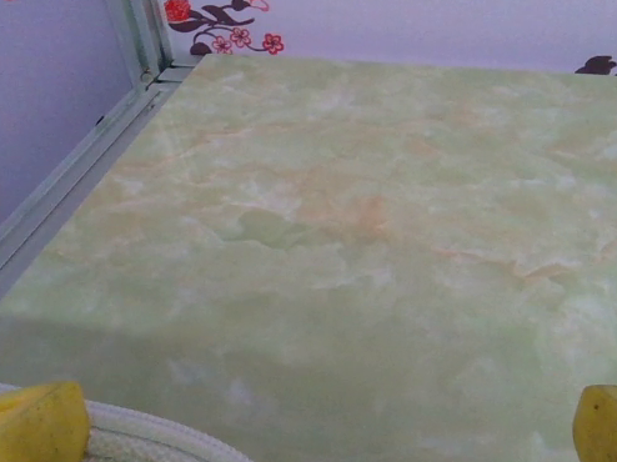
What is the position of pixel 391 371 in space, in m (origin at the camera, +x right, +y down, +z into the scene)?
(0.035, 0.059, 0.205)

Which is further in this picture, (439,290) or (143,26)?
(143,26)

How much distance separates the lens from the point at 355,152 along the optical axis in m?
0.319

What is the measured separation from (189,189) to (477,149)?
186 millimetres

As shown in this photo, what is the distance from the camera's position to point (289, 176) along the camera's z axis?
30.4cm

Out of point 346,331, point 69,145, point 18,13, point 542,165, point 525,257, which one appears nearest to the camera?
point 346,331

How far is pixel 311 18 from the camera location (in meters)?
0.431

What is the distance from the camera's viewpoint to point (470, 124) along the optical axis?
33.7 cm

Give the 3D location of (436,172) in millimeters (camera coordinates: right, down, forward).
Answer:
(79, -36, 299)

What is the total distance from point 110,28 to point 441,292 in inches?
14.39

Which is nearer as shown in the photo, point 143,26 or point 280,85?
point 280,85

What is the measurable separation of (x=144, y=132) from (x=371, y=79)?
0.180 m

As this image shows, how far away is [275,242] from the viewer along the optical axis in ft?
0.866

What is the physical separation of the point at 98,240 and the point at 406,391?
0.598ft

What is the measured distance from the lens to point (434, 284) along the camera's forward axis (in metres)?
0.237

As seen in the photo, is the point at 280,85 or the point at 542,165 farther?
the point at 280,85

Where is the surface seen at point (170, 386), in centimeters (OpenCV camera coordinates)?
(-5.7, 6.5, 20.6)

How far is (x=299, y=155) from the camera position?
32.0cm

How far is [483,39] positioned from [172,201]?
0.967 feet

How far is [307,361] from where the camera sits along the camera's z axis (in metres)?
0.211

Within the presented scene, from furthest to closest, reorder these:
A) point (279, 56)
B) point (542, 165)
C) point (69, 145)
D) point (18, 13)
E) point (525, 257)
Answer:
point (279, 56) > point (69, 145) > point (18, 13) > point (542, 165) > point (525, 257)

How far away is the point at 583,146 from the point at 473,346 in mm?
181

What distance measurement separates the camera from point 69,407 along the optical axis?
9.1 cm
